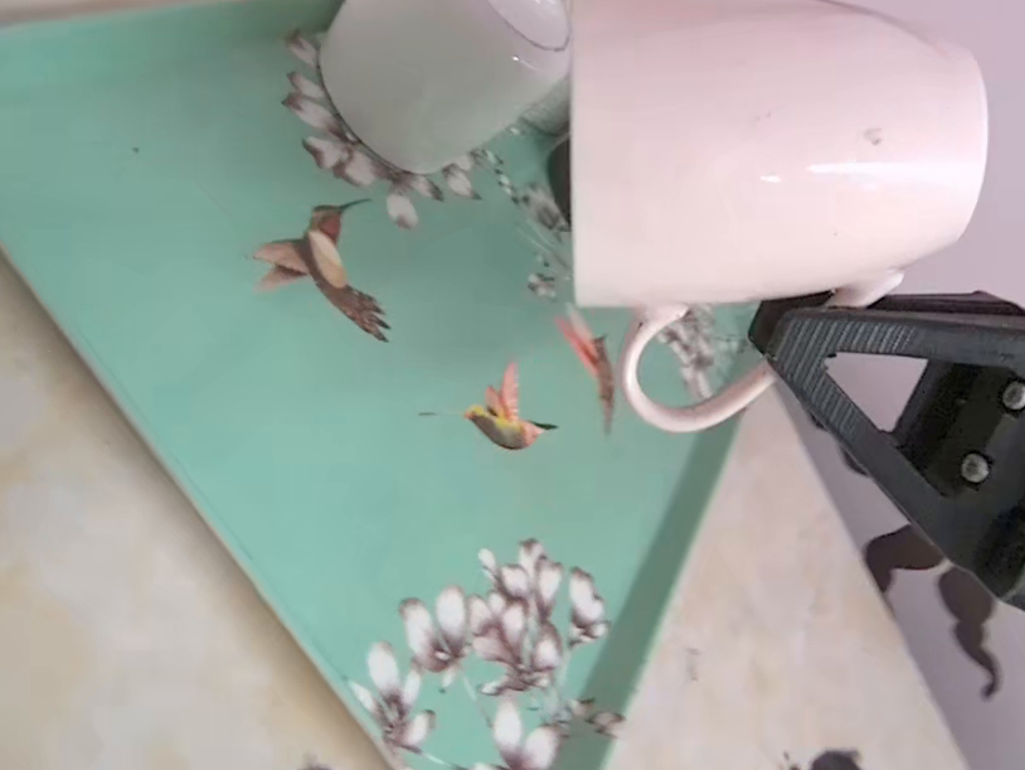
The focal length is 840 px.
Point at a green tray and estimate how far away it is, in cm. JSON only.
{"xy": [146, 144], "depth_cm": 29.8}
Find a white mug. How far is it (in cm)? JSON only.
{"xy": [448, 39], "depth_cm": 34.1}
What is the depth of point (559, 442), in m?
0.40
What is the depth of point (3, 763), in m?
0.20
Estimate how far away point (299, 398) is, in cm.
29.9
